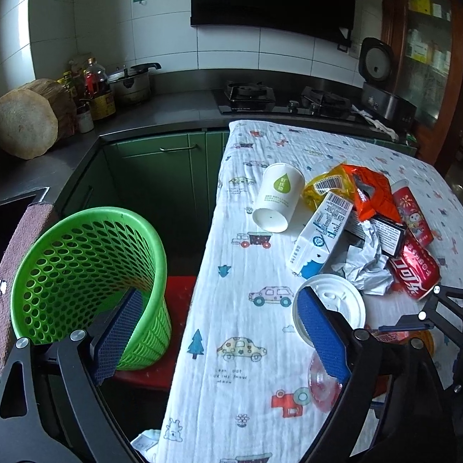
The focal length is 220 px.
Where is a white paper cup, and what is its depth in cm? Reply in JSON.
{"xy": [283, 180], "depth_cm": 29.3}
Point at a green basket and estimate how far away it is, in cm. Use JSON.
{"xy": [79, 269], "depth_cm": 37.1}
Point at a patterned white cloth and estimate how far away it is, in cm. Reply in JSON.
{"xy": [239, 404], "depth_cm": 16.6}
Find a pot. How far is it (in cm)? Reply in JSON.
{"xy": [129, 84], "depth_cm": 74.5}
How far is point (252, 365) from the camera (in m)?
0.195
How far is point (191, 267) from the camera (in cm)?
113.4
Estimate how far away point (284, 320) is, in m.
0.228
